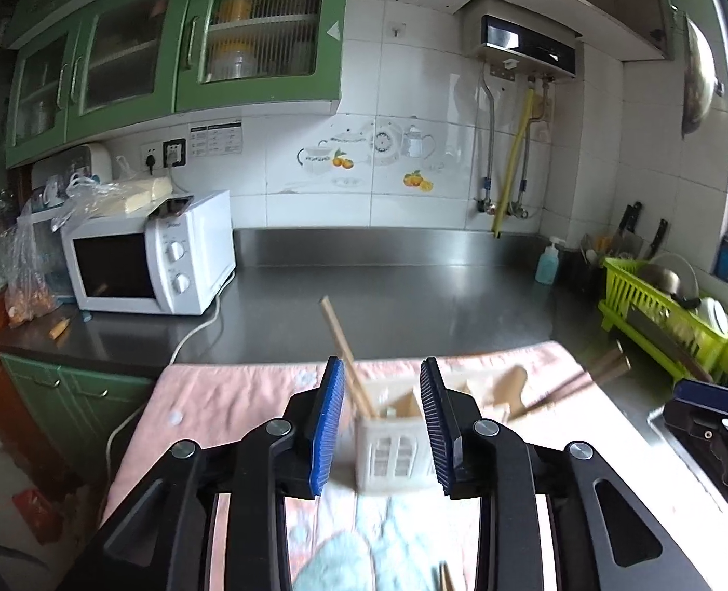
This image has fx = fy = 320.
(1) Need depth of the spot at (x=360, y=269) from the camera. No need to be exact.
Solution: Estimated at 102 cm.
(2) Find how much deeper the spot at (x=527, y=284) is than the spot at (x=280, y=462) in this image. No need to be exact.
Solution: It's 88 cm deeper.
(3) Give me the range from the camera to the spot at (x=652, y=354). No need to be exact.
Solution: Around 51 cm.
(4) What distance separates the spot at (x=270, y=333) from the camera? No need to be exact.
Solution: It's roughly 65 cm from the lens.
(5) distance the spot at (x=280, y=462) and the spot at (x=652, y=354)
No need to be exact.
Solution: 83 cm
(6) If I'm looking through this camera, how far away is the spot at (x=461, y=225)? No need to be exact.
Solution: Close to 106 cm.
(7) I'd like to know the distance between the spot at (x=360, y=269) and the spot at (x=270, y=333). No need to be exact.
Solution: roughly 44 cm
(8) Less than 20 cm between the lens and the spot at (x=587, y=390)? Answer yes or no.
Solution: No
